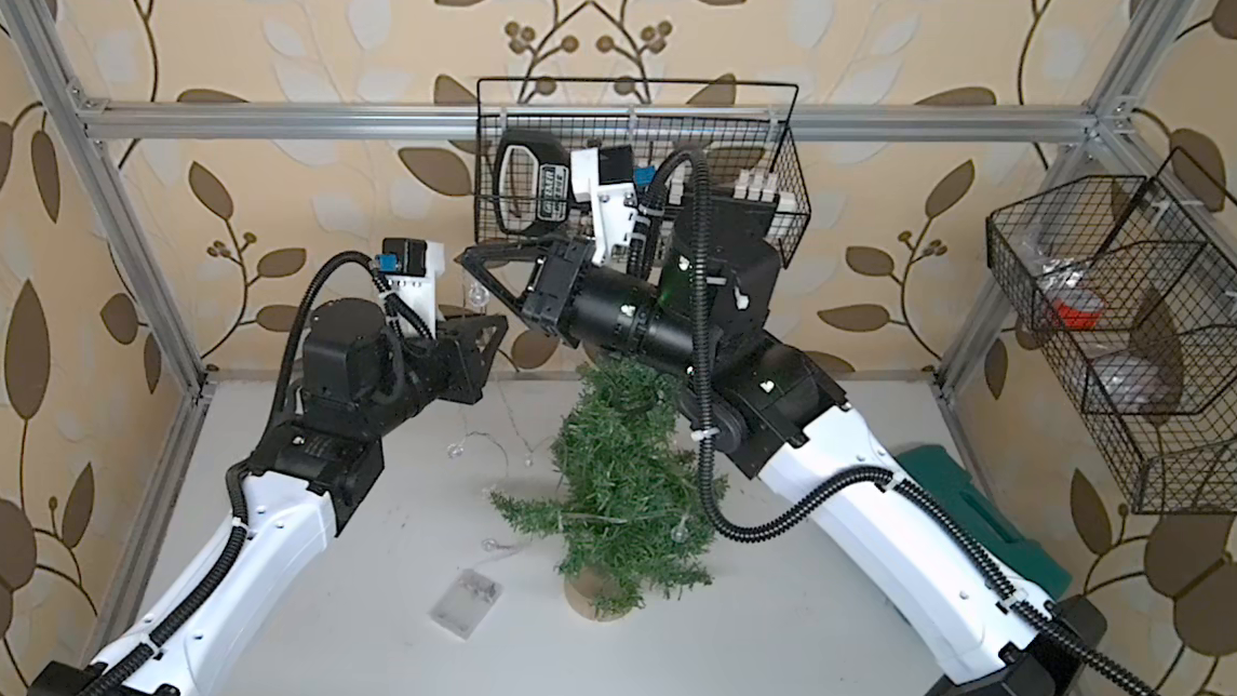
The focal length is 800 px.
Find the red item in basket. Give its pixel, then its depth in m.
(1077, 319), 0.836 m
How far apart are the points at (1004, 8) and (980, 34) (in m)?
0.030
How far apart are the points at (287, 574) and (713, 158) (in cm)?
72.4
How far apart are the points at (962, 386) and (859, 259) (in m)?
0.305
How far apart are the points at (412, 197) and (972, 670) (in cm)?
82.8
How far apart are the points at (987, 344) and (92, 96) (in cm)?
125.6
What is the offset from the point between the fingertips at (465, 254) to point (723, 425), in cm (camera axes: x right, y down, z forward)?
17.6, 13.7, -10.0
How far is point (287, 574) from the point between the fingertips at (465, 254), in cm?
27.5
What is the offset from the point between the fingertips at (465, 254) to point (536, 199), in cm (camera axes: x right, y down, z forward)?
6.0, -12.5, 25.4
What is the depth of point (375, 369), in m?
0.609
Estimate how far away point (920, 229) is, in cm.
107.2
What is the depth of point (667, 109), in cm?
93.6
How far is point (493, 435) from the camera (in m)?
0.857
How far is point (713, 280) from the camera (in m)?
0.493
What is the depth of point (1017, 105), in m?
0.933
